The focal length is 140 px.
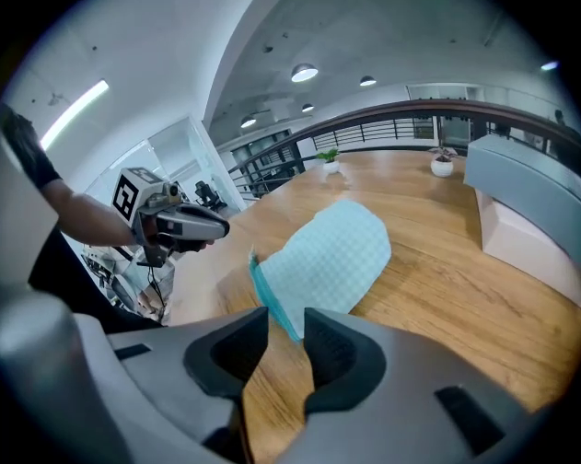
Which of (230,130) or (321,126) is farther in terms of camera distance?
(230,130)

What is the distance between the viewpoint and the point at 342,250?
0.156 metres

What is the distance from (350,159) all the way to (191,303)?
0.779 m

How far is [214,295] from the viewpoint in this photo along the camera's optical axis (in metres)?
0.223

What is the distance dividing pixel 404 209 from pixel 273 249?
264 mm

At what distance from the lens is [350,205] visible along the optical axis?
6.74 inches

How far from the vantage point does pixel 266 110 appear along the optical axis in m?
3.825

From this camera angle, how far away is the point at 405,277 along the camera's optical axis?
13.3 cm

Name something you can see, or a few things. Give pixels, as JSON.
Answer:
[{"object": "pouch", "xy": [330, 256]}, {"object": "grey box", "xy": [528, 196]}]

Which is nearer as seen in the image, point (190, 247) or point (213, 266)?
point (190, 247)

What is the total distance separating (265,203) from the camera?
1.689ft

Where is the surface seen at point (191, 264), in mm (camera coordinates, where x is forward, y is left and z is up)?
(358, 296, -95)

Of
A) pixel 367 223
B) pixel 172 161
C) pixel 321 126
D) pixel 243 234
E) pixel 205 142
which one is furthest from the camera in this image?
pixel 172 161

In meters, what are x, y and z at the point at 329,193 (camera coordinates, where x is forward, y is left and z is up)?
(0.377, -0.108, 0.108)

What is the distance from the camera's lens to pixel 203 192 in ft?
12.575

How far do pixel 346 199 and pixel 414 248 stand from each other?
0.644ft

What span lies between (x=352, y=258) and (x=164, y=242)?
11.27 inches

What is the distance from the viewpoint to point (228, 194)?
2936 mm
